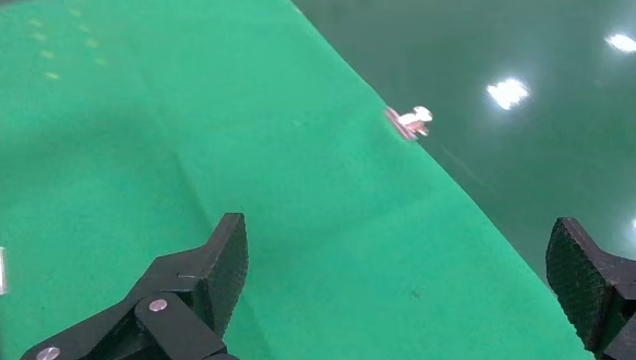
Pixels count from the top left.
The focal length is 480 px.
**Question:** What's the spatial distance between the spot at pixel (447, 10) and the cloth near (232, 153)?
**Answer:** 20.1 in

**Question:** Can you measure the spot at pixel (333, 314) to the spot at pixel (404, 25)?
**Answer:** 23.0 in

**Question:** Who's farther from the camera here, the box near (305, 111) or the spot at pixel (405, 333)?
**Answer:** not in frame

**Question:** Which is at a greater distance from the camera, the spot at pixel (600, 58) or the spot at pixel (50, 242)?
**Answer:** the spot at pixel (600, 58)

